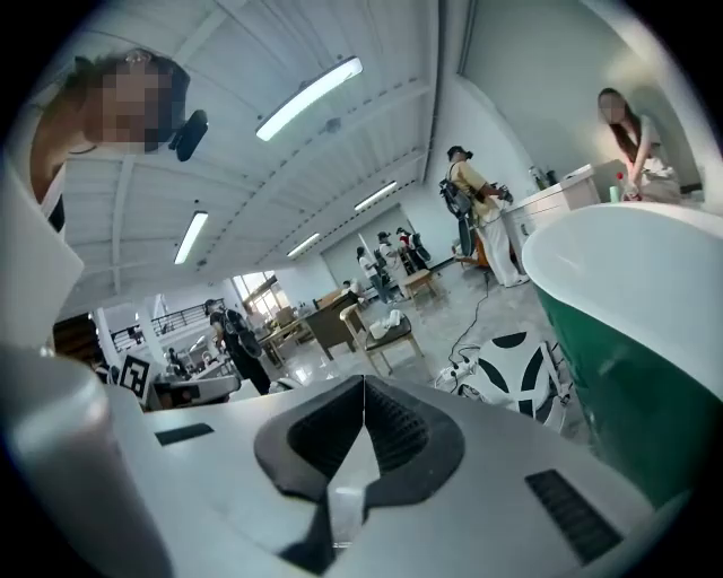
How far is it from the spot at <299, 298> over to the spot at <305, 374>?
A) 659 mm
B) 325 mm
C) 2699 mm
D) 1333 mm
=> C
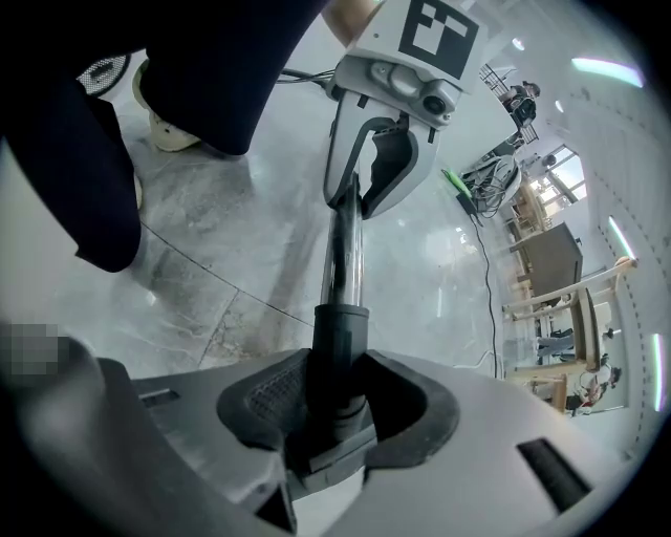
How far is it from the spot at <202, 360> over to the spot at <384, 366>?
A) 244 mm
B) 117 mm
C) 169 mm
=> C
